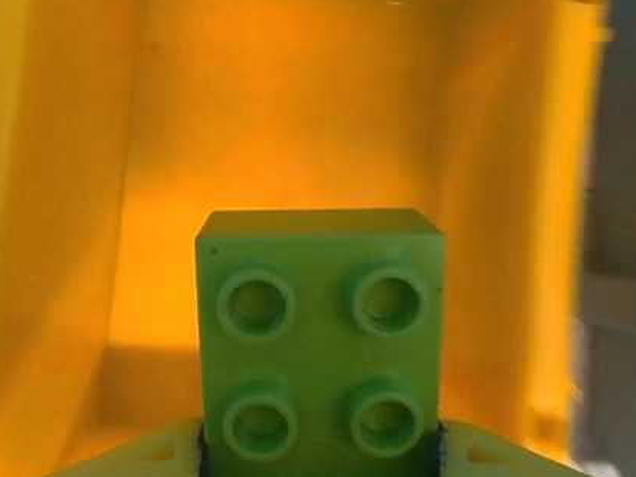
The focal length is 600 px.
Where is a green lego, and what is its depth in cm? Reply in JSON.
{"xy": [321, 316], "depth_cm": 7.5}
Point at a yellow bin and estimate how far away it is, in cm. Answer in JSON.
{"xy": [36, 177], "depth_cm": 11.7}
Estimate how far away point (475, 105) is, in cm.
16.9
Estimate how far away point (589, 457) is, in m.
0.196
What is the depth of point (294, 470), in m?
0.078
